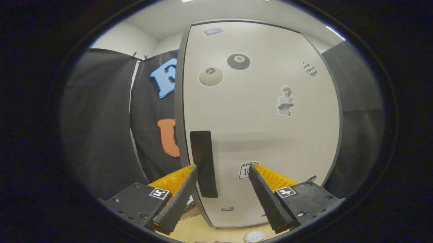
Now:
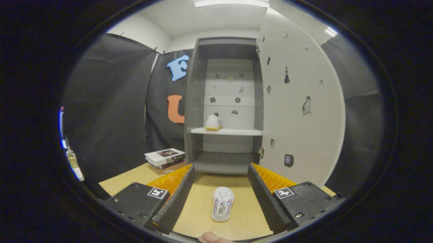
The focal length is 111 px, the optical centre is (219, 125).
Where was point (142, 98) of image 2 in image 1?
[128, 123]
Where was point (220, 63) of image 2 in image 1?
hidden
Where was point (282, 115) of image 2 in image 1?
hidden
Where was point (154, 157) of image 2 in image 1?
hidden
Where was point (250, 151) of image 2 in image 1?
hidden
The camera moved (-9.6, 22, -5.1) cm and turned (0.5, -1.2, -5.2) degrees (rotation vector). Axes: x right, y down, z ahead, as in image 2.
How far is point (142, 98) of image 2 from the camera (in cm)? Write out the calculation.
Same point in image 1: (128, 123)
Lens distortion: too large to triangulate
Depth ≈ 89.0 cm
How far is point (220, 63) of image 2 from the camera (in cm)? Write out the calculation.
Same point in image 1: hidden, so can't triangulate
Depth ≈ 73.5 cm
